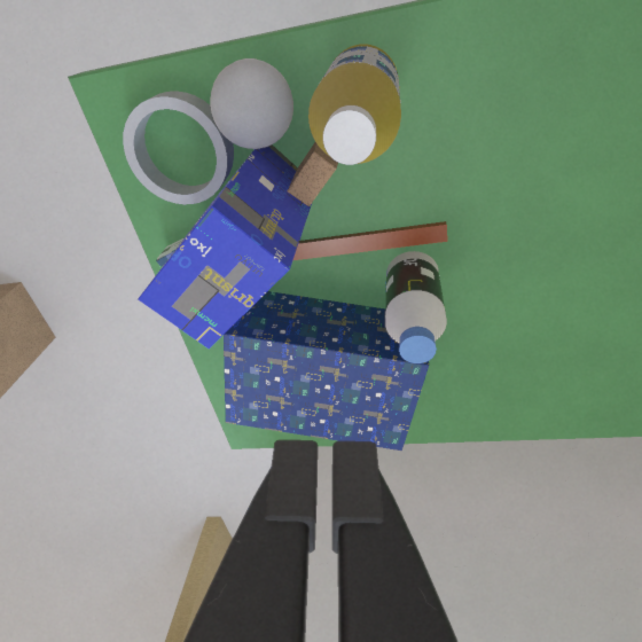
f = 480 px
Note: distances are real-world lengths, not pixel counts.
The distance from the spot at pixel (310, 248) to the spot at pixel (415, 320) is 14.3 centimetres.
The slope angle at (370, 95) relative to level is 61 degrees.
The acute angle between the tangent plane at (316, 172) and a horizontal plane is 0 degrees.
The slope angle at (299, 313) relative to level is 90 degrees.
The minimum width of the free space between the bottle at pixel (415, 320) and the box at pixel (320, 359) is 2.0 centimetres.
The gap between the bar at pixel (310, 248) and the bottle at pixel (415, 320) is 1.0 centimetres.
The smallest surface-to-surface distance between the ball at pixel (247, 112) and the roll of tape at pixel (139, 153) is 0.9 centimetres.
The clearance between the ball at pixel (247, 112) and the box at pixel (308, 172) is 2.6 centimetres.
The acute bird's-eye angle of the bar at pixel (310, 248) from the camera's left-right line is 11 degrees.
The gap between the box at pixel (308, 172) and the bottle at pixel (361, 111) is 1.9 centimetres.
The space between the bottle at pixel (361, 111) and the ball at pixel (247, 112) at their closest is 2.4 centimetres.
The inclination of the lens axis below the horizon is 53 degrees.
